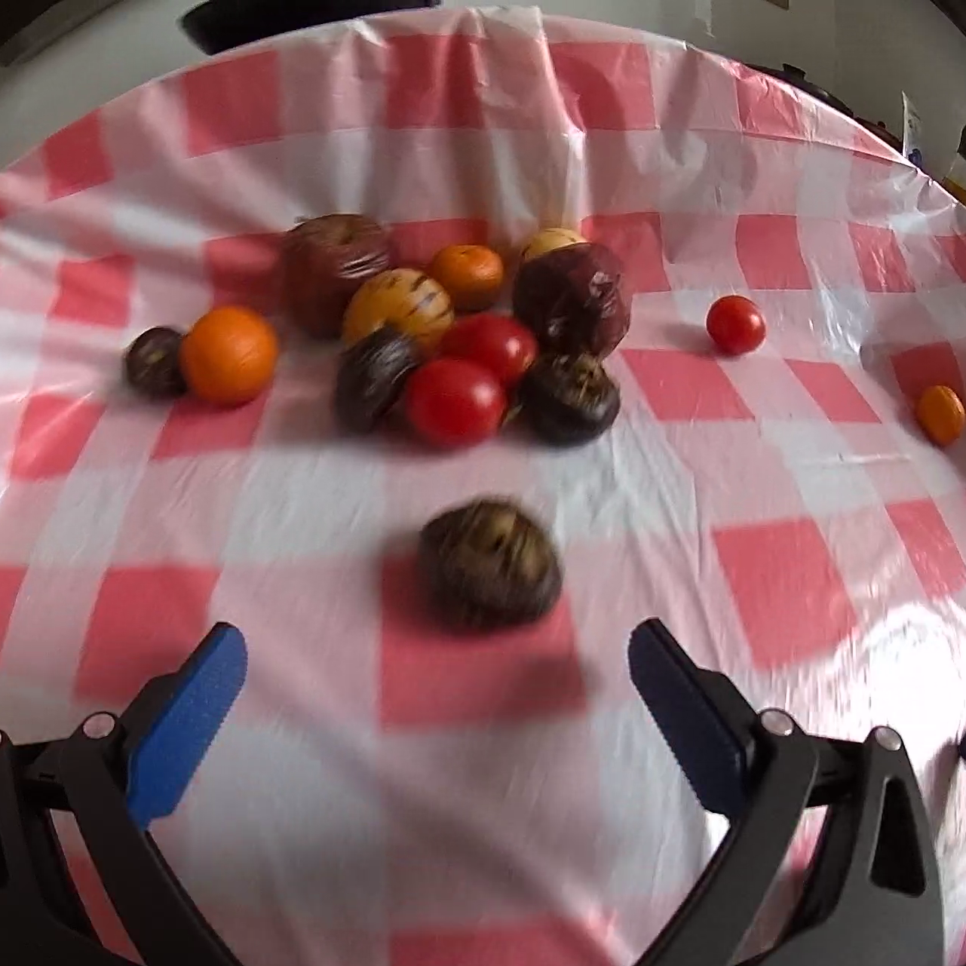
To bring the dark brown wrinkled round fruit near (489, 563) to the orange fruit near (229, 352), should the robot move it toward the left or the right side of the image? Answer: left
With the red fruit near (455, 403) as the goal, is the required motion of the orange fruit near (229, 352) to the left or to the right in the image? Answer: right
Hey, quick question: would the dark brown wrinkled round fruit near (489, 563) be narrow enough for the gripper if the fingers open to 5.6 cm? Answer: yes
